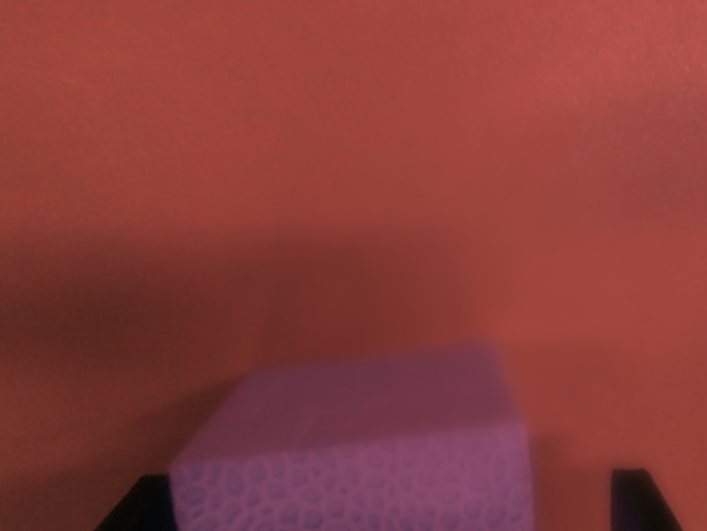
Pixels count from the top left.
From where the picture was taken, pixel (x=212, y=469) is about 12.6 cm away.
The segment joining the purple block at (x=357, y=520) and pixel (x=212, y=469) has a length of 2.5 cm.
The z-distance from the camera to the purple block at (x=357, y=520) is 12.3 cm.
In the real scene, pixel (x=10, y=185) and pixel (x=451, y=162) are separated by 10.6 cm, point to point.
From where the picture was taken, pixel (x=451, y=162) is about 17.3 cm away.
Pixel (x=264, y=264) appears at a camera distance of 18.1 cm.
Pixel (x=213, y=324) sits 18.4 cm from the camera.
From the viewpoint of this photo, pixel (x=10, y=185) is 18.5 cm away.
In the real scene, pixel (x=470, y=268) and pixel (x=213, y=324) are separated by 6.4 cm, point to point.
